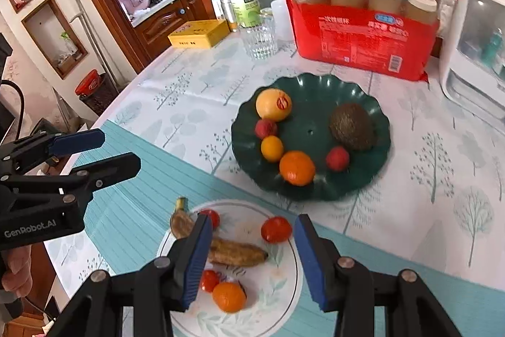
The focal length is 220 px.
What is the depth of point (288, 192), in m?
0.273
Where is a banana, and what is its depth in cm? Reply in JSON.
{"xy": [234, 253], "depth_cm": 23.9}
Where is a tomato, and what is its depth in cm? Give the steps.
Position in the image: (276, 228)
Opposite edges: (272, 217), (280, 243)
Apparent span = sqrt((280 - 272)**2 + (243 - 217)**2) = 27 px
Physical span ~ 3.2 cm
Distance from the camera = focal length * physical span / apparent span = 220 * 3.2 / 27 = 26.1 cm
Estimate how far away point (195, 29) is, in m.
0.569
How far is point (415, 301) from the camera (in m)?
0.049
